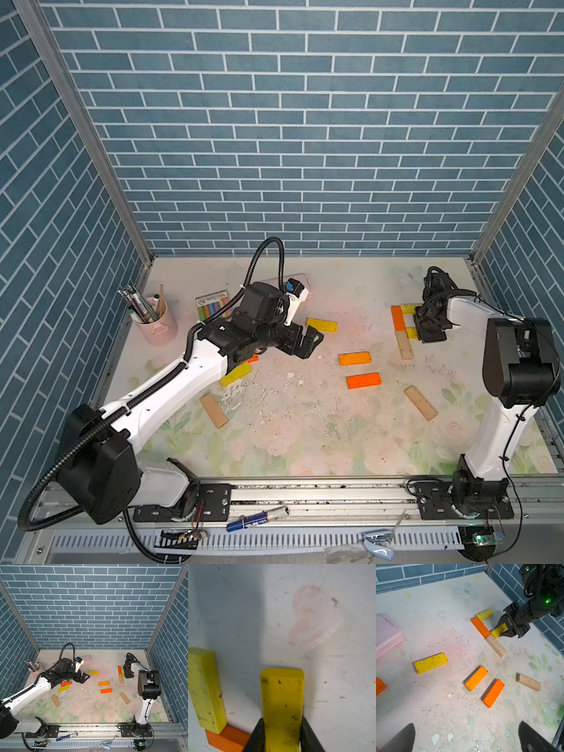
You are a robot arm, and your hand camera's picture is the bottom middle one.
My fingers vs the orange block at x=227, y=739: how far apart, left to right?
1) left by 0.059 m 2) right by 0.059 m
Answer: 1) left by 0.059 m
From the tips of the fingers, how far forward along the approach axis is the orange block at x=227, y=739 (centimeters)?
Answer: 0.5 cm
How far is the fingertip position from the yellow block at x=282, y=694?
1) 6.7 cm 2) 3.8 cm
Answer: 2) 3.8 cm
